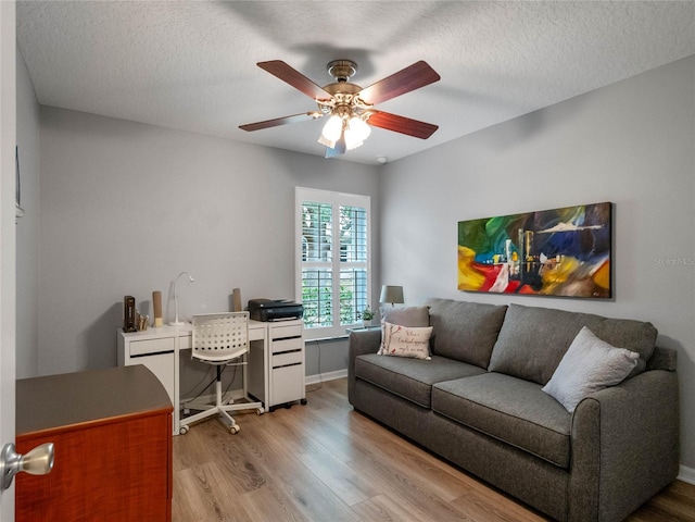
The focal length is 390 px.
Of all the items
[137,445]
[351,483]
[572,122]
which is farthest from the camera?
[572,122]

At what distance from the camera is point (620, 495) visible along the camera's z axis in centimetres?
193

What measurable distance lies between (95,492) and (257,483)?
4.28 feet

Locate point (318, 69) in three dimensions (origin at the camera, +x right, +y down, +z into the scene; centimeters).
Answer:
(-18, -122, 250)

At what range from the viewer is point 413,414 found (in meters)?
2.83

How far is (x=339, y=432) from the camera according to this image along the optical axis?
3.08 meters

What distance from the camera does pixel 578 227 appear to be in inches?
112

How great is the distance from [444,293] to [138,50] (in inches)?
126

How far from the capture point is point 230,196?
3891 mm

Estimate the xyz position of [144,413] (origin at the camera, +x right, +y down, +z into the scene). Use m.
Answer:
(-0.69, 0.52, 1.33)

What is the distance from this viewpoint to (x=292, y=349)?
12.1ft

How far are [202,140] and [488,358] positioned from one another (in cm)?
320

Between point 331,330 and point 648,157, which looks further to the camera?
point 331,330

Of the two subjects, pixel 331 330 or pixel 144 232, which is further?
pixel 331 330

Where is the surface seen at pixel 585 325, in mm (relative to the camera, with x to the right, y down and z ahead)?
(1566, 425, 2574)

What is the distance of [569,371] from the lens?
2.24m

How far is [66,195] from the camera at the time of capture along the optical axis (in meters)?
3.13

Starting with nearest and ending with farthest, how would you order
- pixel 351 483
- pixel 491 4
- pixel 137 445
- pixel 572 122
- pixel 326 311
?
pixel 137 445, pixel 491 4, pixel 351 483, pixel 572 122, pixel 326 311

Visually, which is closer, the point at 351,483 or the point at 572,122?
the point at 351,483

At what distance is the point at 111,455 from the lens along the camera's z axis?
4.18 ft

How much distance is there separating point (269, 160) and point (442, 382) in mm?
2777

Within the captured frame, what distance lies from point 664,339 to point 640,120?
1.42 meters

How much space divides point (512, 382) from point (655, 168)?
1.66m
